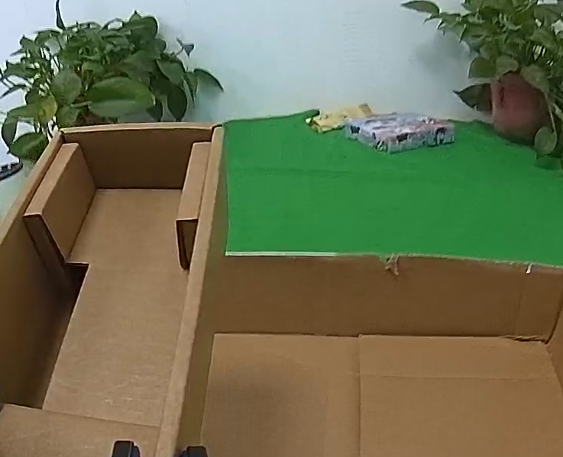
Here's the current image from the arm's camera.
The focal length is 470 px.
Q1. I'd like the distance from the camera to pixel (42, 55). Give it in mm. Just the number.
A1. 893

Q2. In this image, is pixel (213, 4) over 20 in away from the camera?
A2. yes

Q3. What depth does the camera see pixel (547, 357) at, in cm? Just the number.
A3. 32.8

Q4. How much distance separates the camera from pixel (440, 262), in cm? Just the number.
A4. 34.2

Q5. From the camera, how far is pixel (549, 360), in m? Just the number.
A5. 0.326

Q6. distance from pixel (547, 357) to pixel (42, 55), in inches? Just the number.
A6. 40.7

